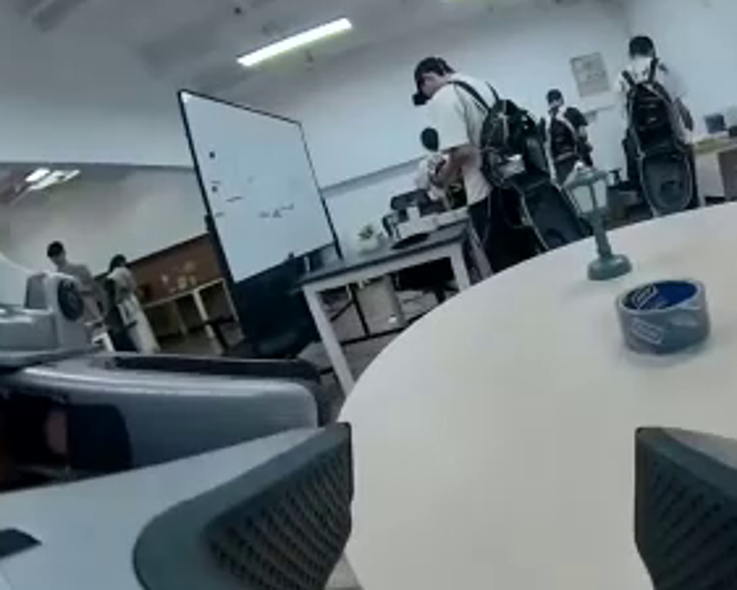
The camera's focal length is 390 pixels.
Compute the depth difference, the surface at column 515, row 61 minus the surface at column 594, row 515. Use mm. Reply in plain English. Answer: 4067mm behind.
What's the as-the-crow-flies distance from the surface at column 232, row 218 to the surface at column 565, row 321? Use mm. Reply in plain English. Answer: It's about 1740mm.
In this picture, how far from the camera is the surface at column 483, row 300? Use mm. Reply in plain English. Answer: 712mm or so.
